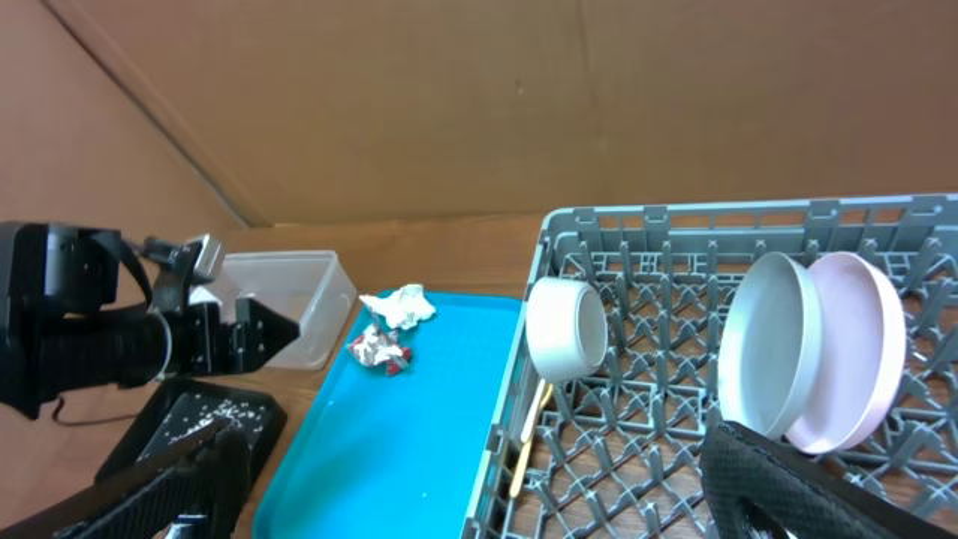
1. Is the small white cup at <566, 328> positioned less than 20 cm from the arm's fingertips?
No.
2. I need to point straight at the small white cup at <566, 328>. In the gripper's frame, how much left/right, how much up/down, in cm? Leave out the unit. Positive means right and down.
(8.8, 18.3)
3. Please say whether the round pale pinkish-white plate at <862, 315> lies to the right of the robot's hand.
Yes.
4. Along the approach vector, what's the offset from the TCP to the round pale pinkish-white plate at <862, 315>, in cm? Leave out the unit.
27.9
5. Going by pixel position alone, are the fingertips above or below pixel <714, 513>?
Above.
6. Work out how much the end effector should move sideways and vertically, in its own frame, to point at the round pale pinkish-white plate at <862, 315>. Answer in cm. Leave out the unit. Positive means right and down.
(32.2, 13.2)
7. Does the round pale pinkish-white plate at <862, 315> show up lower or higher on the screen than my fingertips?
Higher.
